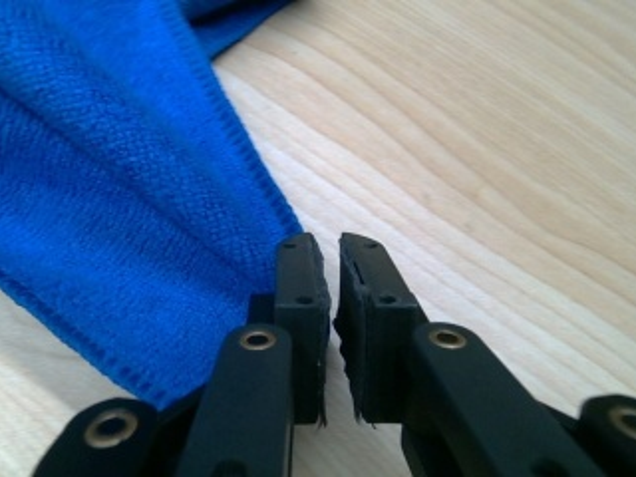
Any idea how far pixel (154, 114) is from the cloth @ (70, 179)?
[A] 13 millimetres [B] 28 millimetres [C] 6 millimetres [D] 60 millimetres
[B]
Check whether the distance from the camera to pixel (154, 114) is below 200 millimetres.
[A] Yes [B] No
[A]
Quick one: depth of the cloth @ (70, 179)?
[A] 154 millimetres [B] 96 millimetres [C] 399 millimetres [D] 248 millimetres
[B]
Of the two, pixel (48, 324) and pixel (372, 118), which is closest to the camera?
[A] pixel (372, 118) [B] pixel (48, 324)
[B]
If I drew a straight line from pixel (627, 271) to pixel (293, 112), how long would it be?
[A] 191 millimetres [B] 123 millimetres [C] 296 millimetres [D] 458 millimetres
[B]
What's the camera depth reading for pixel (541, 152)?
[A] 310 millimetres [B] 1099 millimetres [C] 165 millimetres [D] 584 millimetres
[C]
